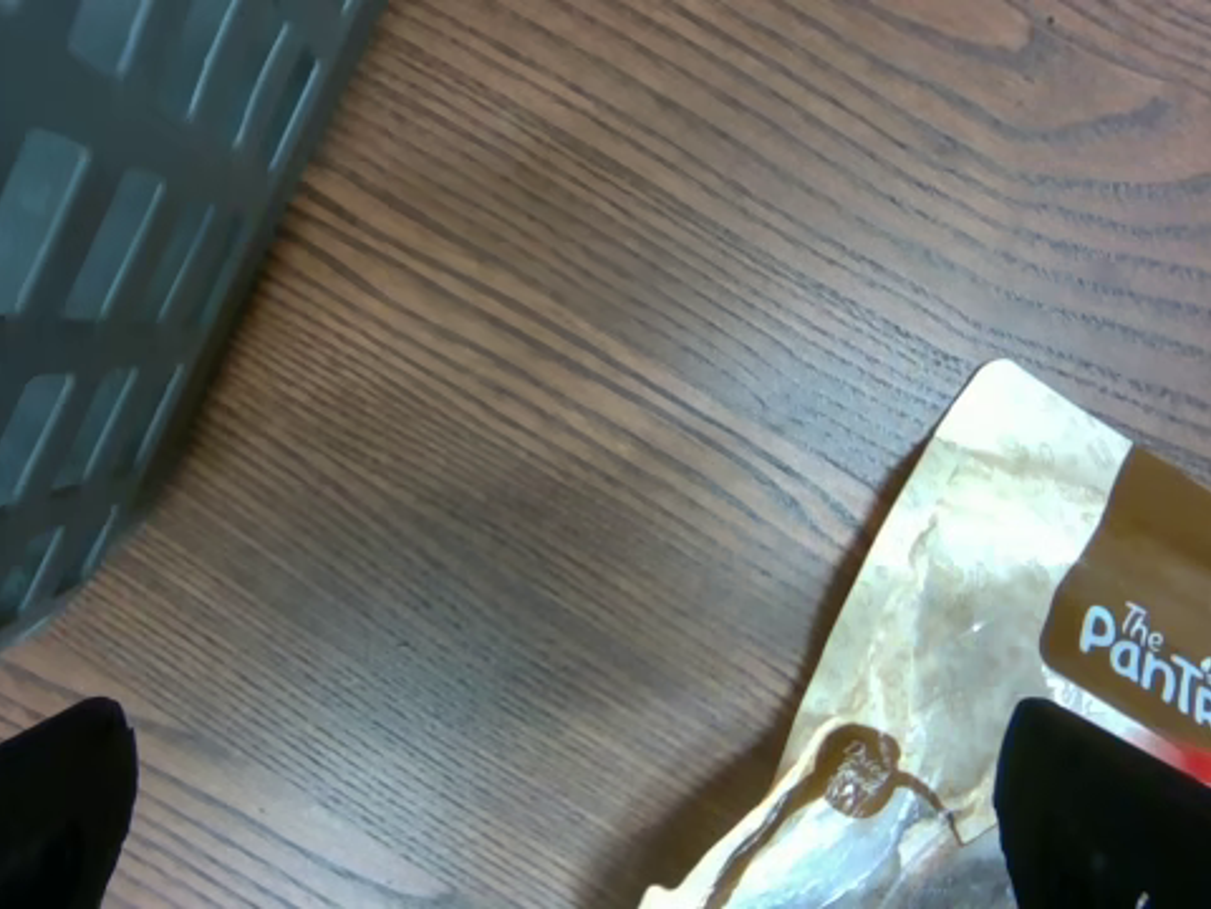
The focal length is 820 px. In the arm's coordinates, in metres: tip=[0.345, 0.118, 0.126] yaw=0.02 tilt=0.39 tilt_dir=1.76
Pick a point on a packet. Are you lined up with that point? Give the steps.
Packet: pixel (1068, 582)
Going straight down, the gripper lands at: (583, 546)
Error right in the image ≈ 0.119 m
Error up in the image ≈ -0.001 m
Image right, in the arm's axes = (cos(yaw), sin(yaw)) = (cos(0.02), sin(0.02)) = (1.000, 0.020)
Image up, in the arm's axes = (-sin(yaw), cos(yaw)) = (-0.020, 1.000)
Move = error right × image right + error up × image up = 0.119 × (1.000, 0.020) + (-0.001) × (-0.020, 1.000) = (0.119, 0.001) m
Target = tip + move = (0.345, 0.118) + (0.119, 0.001) = (0.464, 0.119) m
Length of the move = √(0.119² + 0.001²) = 0.119 m
Lined up (within 0.02 m)? 0.119 ≥ 0.02, so no
